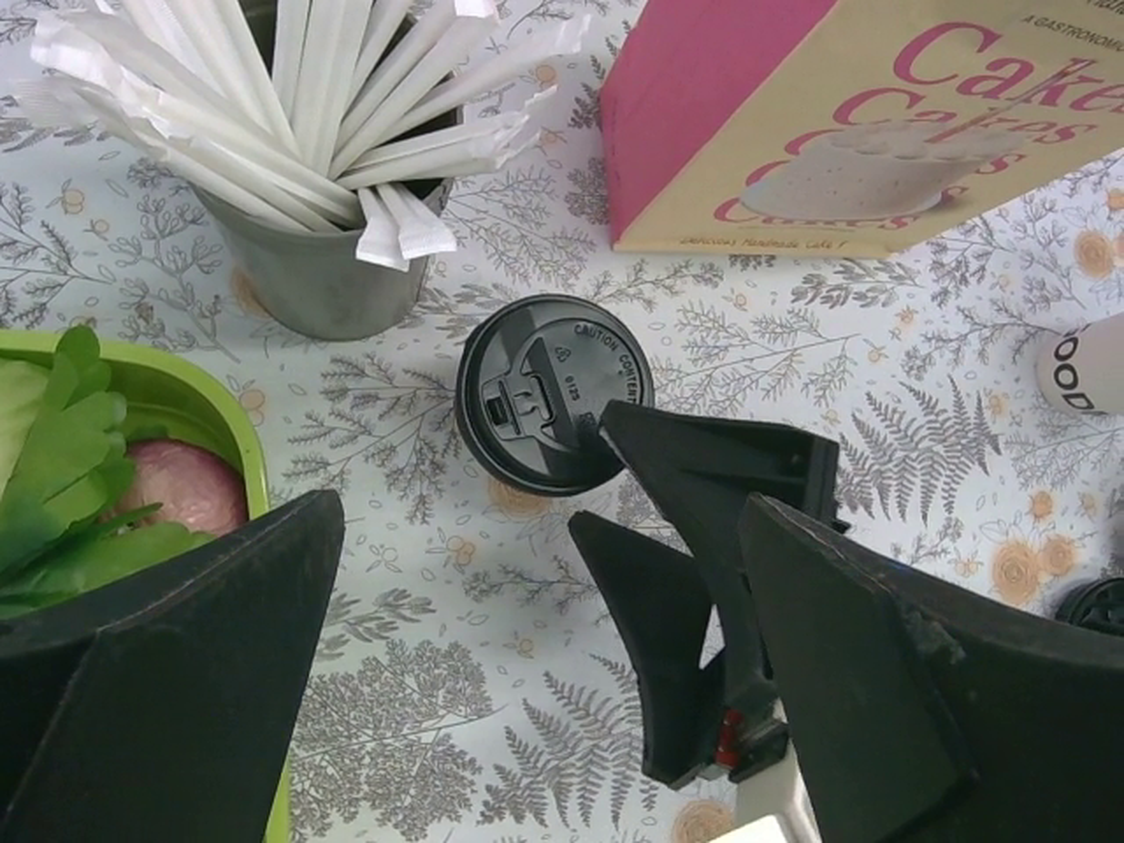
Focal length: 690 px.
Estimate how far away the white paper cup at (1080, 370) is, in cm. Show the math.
Physical size: about 5.9 cm
Endpoints: (1080, 329), (1080, 411)
Size in the image = 411 - 329 = 82 px
Distance from the camera = focal length * physical size / size in the image = 690 * 5.9 / 82 = 49.6 cm
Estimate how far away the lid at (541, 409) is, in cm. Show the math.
Physical size: about 8.7 cm
Endpoints: (508, 484), (589, 303)
Size in the image = sqrt((589 - 508)^2 + (484 - 303)^2) = 198 px
Distance from the camera = focal length * physical size / size in the image = 690 * 8.7 / 198 = 30.3 cm
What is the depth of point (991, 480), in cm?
49.2
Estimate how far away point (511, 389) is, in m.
0.290
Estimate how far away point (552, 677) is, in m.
0.400
